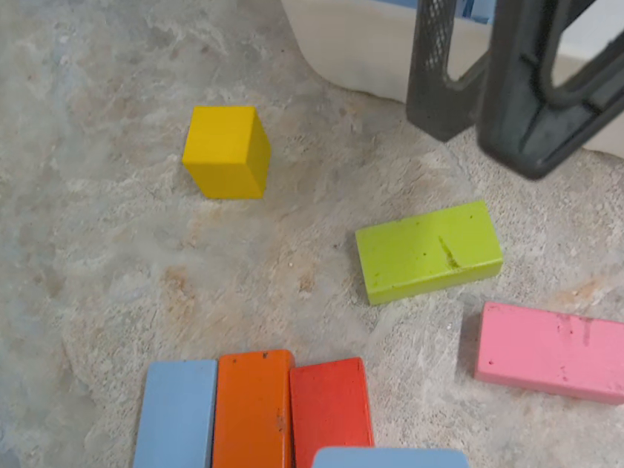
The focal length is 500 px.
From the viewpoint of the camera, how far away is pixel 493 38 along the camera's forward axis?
0.283ft

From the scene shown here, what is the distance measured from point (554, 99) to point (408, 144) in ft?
0.54

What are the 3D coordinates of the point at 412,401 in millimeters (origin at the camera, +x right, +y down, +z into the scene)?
(41, 64, 195)

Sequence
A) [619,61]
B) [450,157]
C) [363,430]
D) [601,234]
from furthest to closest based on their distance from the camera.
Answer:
[450,157] > [601,234] > [363,430] > [619,61]

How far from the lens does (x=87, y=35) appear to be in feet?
1.05

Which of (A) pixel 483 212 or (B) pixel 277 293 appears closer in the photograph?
(A) pixel 483 212

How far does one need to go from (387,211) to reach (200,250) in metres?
0.09

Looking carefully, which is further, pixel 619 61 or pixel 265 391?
pixel 265 391

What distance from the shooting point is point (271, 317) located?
8.80 inches

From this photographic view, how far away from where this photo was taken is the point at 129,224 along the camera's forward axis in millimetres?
259

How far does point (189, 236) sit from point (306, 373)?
92 millimetres

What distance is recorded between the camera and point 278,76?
11.09 inches

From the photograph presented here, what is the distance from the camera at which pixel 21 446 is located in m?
0.22

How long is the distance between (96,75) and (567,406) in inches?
11.41

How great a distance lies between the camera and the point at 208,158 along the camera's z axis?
230 mm

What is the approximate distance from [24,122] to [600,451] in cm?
32.0

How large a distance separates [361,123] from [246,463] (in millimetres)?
158

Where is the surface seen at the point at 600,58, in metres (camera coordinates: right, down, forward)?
(0.052, -0.030, 0.084)

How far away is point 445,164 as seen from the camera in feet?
0.78

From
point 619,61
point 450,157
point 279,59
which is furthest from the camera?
point 279,59

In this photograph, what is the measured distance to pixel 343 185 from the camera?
0.24 m

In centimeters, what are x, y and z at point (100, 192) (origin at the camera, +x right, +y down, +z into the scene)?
(-10.1, -1.8, 27.0)

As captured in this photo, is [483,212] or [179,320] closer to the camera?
[483,212]
